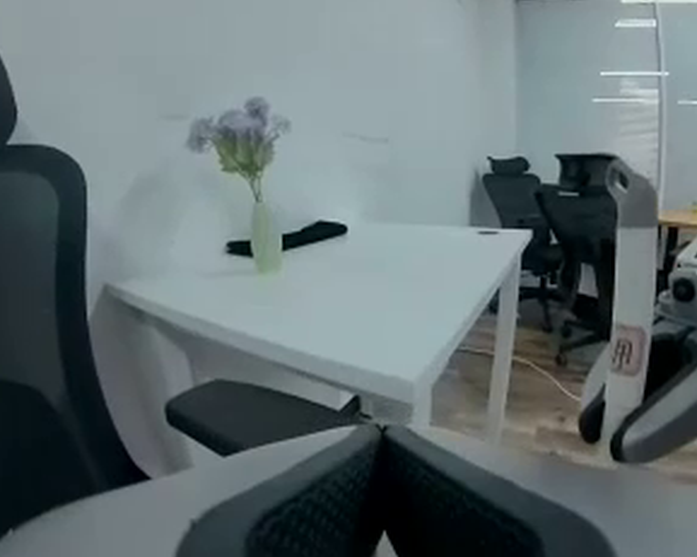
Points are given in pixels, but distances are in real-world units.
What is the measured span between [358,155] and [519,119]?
5.989 feet

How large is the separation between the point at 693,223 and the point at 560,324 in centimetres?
95.1

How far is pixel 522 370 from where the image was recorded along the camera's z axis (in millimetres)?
1643

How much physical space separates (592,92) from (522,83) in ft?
1.67

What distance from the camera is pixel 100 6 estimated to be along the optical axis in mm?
473

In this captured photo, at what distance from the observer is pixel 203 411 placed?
322mm

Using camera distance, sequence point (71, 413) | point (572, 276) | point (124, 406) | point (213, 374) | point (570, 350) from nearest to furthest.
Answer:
1. point (71, 413)
2. point (124, 406)
3. point (213, 374)
4. point (572, 276)
5. point (570, 350)

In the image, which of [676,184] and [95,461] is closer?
[95,461]

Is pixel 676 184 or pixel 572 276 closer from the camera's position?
pixel 572 276

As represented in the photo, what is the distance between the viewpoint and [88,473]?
15.51 inches

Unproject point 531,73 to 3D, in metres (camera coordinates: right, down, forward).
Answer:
(1.308, -1.477, 2.194)

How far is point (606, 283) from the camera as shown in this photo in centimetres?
128.9

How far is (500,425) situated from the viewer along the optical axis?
1.14m

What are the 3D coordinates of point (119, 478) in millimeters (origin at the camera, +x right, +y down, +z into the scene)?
(-311, 272, 425)

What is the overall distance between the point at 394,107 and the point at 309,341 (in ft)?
4.11

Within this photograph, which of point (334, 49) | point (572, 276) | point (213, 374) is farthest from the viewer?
point (572, 276)

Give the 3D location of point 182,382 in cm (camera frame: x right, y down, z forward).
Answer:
(-33.0, 20.8, 69.1)

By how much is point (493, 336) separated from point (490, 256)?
1.55 meters

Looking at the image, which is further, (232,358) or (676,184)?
(676,184)

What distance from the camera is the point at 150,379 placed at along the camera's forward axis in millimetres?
682

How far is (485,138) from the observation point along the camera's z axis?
8.037 feet

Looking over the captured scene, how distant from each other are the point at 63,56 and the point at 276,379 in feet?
2.70

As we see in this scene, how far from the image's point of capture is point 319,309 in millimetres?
454
